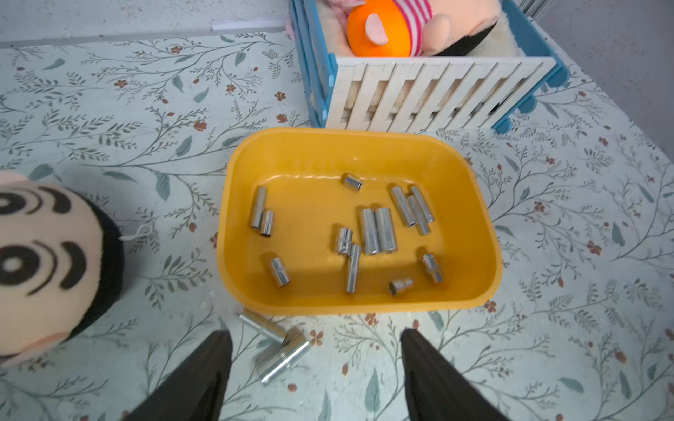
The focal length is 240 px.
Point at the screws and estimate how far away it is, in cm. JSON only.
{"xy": [371, 232], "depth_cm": 25.5}
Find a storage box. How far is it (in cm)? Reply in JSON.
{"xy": [233, 175], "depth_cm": 21.2}
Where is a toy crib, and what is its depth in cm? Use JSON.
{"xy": [419, 95], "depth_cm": 27.2}
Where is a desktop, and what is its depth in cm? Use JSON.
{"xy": [110, 109], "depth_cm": 29.3}
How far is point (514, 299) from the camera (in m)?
0.260
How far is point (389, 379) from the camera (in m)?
0.215
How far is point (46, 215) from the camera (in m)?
0.156
